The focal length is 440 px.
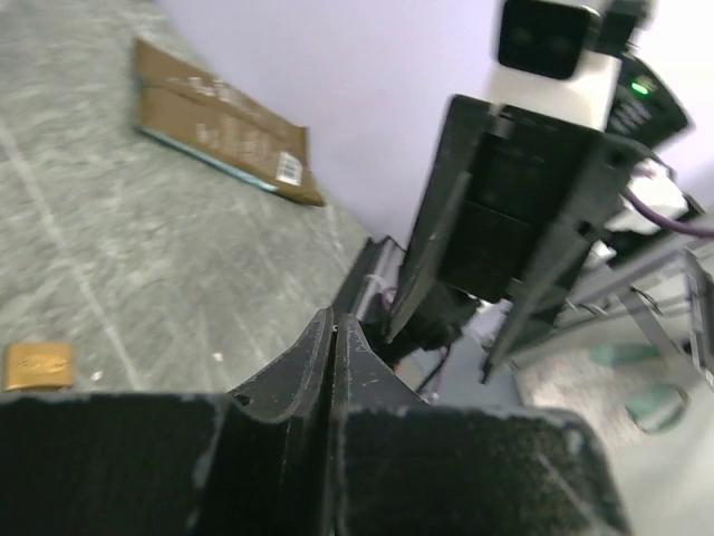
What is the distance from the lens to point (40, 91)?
0.43 m

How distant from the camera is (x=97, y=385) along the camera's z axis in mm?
316

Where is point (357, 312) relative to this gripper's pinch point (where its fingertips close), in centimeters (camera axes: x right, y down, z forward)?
(0.9, 4.0, 46.5)

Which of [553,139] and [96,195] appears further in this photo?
[96,195]

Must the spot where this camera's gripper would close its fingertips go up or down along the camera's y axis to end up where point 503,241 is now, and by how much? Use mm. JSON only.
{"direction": "up", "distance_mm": 33}

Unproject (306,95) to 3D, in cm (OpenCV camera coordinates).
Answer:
(-8.4, -29.9, 74.2)

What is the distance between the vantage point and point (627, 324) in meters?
0.77

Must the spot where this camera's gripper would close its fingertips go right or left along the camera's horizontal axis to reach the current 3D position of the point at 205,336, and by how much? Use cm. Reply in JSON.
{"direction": "left", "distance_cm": 13.5}

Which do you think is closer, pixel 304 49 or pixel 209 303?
pixel 209 303

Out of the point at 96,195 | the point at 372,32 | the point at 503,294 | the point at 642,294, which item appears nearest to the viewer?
the point at 503,294

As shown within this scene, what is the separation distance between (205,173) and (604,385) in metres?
0.76

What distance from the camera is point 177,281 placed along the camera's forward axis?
1.380ft

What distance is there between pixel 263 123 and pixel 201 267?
30.8cm

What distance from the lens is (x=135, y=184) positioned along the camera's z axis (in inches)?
17.71

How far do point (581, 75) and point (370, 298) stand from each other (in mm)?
481

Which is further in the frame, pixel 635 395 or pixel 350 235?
pixel 635 395

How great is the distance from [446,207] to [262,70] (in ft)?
2.13

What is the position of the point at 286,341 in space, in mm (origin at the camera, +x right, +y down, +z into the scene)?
(-76, 77, 481)

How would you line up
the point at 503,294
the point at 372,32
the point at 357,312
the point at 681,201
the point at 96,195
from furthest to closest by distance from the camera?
the point at 372,32 → the point at 357,312 → the point at 681,201 → the point at 96,195 → the point at 503,294

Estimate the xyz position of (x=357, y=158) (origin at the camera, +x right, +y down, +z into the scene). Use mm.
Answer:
(4, -199, 770)

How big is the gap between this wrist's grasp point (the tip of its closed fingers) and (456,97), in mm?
129

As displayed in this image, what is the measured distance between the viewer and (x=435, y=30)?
2.145ft

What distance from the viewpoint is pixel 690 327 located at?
1.909 feet

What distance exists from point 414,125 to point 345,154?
5.15 inches

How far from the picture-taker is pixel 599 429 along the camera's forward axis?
2.599ft

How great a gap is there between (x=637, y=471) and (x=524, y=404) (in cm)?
47.5

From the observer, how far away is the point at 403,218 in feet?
2.64
